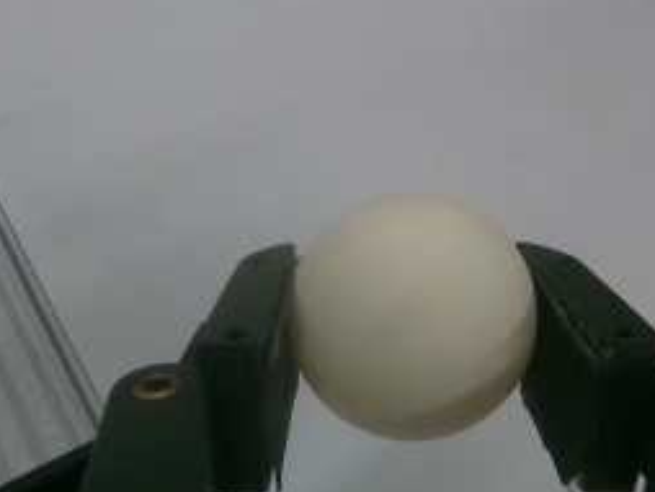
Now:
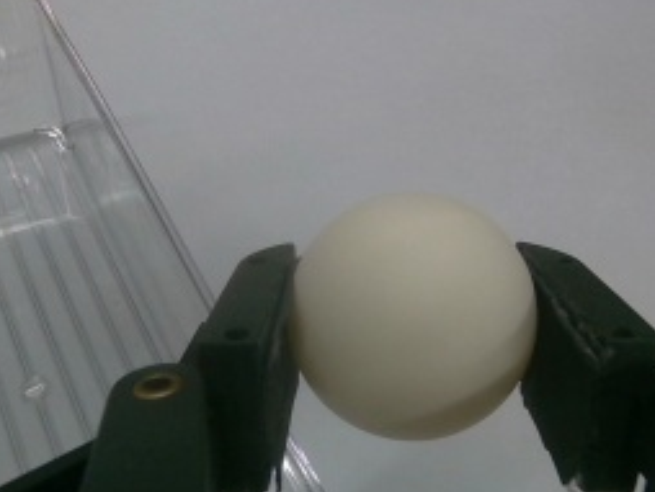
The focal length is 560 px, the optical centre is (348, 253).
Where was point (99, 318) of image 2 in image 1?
out of view
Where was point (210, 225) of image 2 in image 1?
[110, 230]
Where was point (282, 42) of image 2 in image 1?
[198, 23]
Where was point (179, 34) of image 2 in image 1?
[80, 18]
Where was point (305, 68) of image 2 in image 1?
[223, 50]
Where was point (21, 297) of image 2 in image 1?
out of view
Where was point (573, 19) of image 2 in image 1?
out of view
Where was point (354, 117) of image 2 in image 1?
[276, 102]
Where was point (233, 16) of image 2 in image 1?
out of view
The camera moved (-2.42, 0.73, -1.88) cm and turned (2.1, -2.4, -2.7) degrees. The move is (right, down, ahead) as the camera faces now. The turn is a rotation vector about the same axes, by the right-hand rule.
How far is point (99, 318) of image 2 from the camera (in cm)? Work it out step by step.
Same point in image 1: out of view, so can't triangulate
Estimated depth ≈ 20.7 cm
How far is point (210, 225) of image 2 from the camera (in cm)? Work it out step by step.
Same point in image 1: (110, 230)
Lens distortion: small
Without the rotation = (110, 230) rotated by (-2.1, 2.4, 2.7) degrees = (138, 240)
Parallax in x = 138 − 210 = -72 px
Pixels from centre = 138 − 348 = -210 px
Depth = (focal length × move right − pixels from centre × move ahead) / parallax = (560 × (-2.42) − (-210) × (-1.88)) / (-72) = (-1355.2 − 394.8) / (-72) = -1750 / (-72) = 24.3 cm
